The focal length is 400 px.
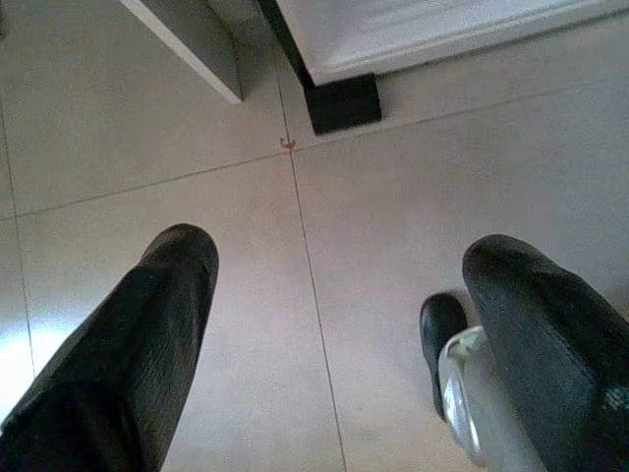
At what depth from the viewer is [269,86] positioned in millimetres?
714

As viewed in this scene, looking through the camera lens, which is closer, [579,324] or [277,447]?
[579,324]

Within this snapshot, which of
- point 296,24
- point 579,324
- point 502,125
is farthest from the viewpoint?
point 502,125

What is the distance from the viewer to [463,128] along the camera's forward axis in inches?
25.88

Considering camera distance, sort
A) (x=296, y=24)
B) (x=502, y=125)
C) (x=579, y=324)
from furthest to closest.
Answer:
(x=502, y=125), (x=296, y=24), (x=579, y=324)

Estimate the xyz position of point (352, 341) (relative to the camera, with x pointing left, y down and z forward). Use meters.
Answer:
(-0.055, 0.183, 0.668)

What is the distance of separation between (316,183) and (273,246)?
5.20 inches

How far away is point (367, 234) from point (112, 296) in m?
0.61

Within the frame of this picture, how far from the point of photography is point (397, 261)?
0.66 m

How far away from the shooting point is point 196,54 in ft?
1.79

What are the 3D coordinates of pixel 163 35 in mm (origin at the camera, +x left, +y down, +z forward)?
(188, -235, 480)

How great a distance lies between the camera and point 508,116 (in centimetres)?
64.8

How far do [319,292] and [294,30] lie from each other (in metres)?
0.40

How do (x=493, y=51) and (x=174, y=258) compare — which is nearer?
(x=174, y=258)

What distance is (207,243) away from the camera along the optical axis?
99 mm

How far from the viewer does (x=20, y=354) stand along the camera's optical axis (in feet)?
2.53

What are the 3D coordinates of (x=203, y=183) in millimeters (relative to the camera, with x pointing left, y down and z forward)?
(210, -88, 726)

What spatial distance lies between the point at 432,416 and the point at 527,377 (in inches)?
25.27

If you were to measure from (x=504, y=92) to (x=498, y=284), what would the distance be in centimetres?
66.7

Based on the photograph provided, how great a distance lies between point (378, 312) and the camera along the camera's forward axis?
663 millimetres

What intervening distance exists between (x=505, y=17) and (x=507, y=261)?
612mm

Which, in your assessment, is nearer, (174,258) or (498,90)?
(174,258)

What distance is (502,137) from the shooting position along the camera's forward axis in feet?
2.13
